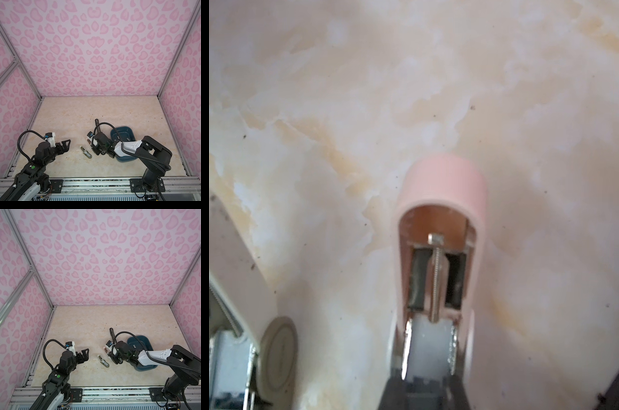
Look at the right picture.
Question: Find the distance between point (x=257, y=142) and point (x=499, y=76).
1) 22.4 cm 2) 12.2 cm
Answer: 2

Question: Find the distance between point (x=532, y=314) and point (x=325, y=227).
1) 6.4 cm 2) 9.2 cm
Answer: 2

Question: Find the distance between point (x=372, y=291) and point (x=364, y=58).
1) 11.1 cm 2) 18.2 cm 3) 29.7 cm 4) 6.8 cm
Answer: 1

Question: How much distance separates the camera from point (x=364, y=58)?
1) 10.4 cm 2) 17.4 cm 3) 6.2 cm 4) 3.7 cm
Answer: 2

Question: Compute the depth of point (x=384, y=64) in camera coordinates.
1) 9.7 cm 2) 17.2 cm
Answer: 2

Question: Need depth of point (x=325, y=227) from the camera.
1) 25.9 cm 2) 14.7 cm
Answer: 2

